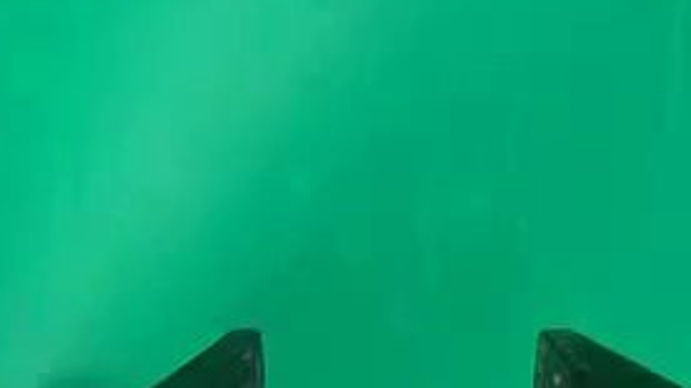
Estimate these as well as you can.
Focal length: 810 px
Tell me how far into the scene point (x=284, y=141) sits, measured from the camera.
19.9 centimetres.
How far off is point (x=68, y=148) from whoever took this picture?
19.5 centimetres.
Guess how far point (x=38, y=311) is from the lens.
19.3 centimetres.
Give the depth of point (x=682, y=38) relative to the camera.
20.9 centimetres.
